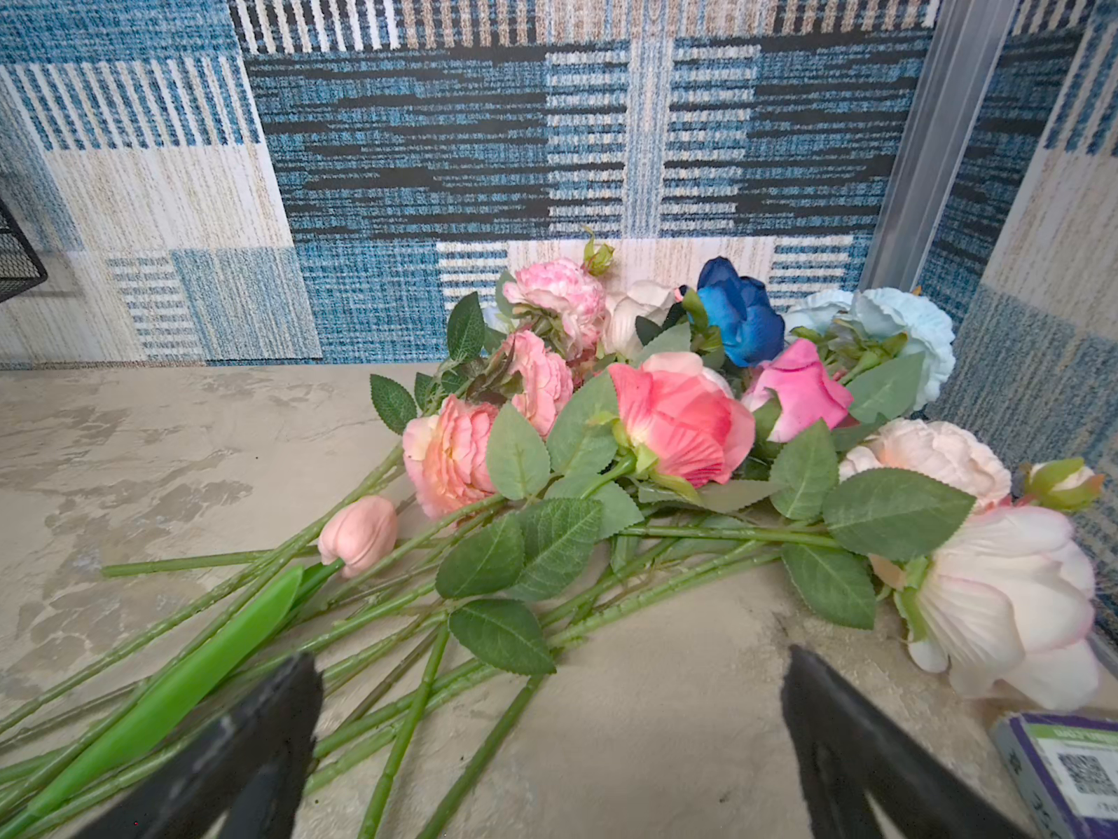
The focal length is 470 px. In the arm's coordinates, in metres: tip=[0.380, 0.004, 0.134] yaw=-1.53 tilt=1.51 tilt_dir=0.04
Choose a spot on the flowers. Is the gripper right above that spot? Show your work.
Flowers: at (673, 429)
Going straight down, the gripper lands: below the image
Gap right in the image ≈ 0.060 m
Gap up in the image ≈ 0.136 m
Image right, in the arm's axes = (cos(yaw), sin(yaw)) = (cos(-1.53), sin(-1.53)) = (0.041, -0.999)
Image up, in the arm's axes = (-sin(yaw), cos(yaw)) = (0.999, 0.041)
Move = gap right × image right + gap up × image up = 0.060 × (0.041, -0.999) + 0.136 × (0.999, 0.041) = (0.138, -0.054) m
Target = tip + move = (0.380, 0.004) + (0.138, -0.054) = (0.518, -0.050) m
Distance to move = √(0.138² + (-0.054)²) = 0.148 m
Lined up (within 0.02 m)? 0.148 ≥ 0.02, so no
